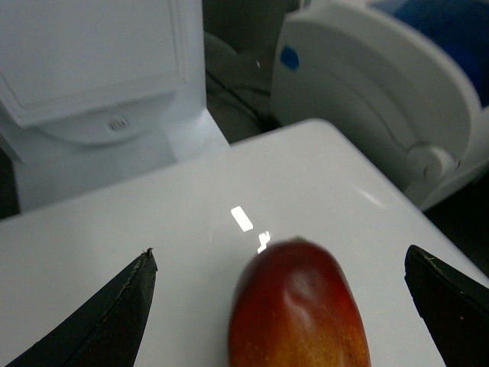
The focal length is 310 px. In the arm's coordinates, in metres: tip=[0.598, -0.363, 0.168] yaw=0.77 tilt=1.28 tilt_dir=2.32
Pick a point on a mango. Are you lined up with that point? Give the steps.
Mango: pixel (299, 313)
Where the gripper would land if it went straight down: (265, 310)
Offset right in the image ≈ 0.014 m
Offset up in the image ≈ -0.003 m
Image right, in the arm's axes = (cos(yaw), sin(yaw)) = (cos(0.77), sin(0.77)) = (0.718, 0.696)
Image up, in the arm's axes = (-sin(yaw), cos(yaw)) = (-0.696, 0.718)
Move = offset right · image right + offset up · image up = 0.014 · (0.718, 0.696) + (-0.003) · (-0.696, 0.718) = (0.012, 0.008) m
Goal = tip + move = (0.598, -0.363) + (0.012, 0.008) = (0.610, -0.355) m
Length of the move = √(0.012² + 0.008²) = 0.014 m
Lined up (within 0.02 m)? 0.014 < 0.02, so yes
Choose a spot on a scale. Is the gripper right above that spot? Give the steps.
Scale: pixel (192, 215)
Where the gripper would land if it went straight down: (265, 310)
Offset right in the image ≈ -0.046 m
Offset up in the image ≈ 0.093 m
Image right, in the arm's axes = (cos(yaw), sin(yaw)) = (cos(0.77), sin(0.77)) = (0.718, 0.696)
Image up, in the arm's axes = (-sin(yaw), cos(yaw)) = (-0.696, 0.718)
Move = offset right · image right + offset up · image up = -0.046 · (0.718, 0.696) + 0.093 · (-0.696, 0.718) = (-0.098, 0.035) m
Goal = tip + move = (0.598, -0.363) + (-0.098, 0.035) = (0.500, -0.328) m
Length of the move = √((-0.098)² + 0.035²) = 0.104 m
Lined up (within 0.02 m)? 0.104 ≥ 0.02, so no
